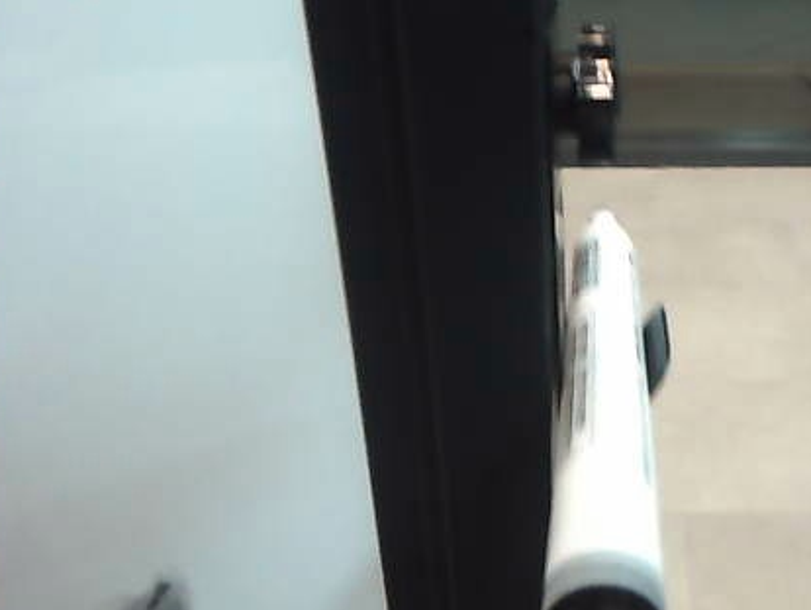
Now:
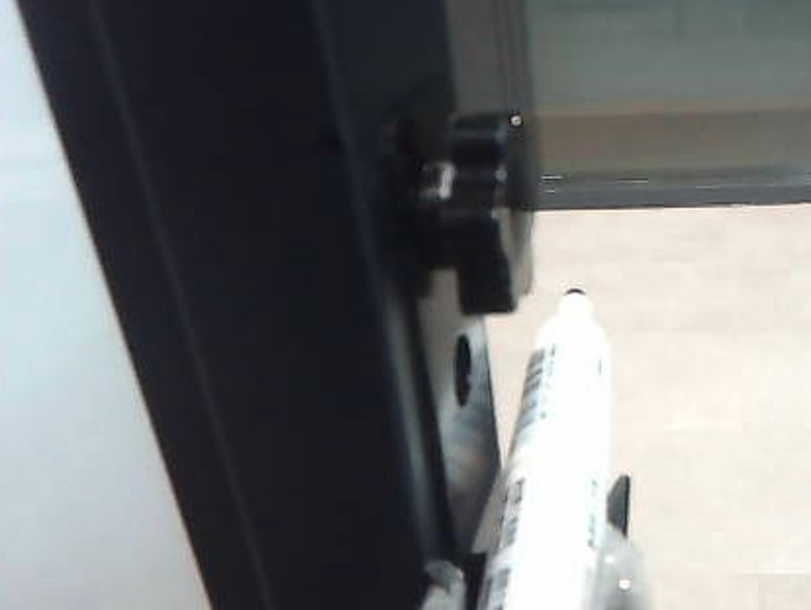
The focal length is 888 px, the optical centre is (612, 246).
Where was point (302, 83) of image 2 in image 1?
out of view
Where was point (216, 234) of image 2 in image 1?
[434, 98]
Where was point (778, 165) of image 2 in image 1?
[705, 130]
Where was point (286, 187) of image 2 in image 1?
[491, 65]
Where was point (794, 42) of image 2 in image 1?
[723, 9]
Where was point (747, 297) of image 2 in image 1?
[673, 257]
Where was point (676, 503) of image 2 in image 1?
hidden
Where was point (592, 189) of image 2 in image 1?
hidden
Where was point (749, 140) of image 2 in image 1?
[677, 105]
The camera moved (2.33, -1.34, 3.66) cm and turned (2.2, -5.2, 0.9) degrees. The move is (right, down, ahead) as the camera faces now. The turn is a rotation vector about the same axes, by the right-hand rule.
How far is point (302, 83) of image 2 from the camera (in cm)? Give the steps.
Match in image 1: out of view, so can't triangulate
Estimated depth ≈ 7.5 cm
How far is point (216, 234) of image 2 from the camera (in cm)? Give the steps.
Match in image 1: (434, 98)
Lens distortion: small
Without the rotation = (434, 98) rotated by (-2.2, 5.2, -0.9) degrees = (515, 137)
Shift in x = 515 - 216 = 299 px
Pixels from centre = 515 - 612 = -97 px
Depth = (focal length * move right - pixels from centre * move ahead) / shift = (888 * 2.33 - (-97) * 3.66) / 299 = (2069.04 - (-355.02)) / 299 = 2424.06 / 299 = 8.1 cm
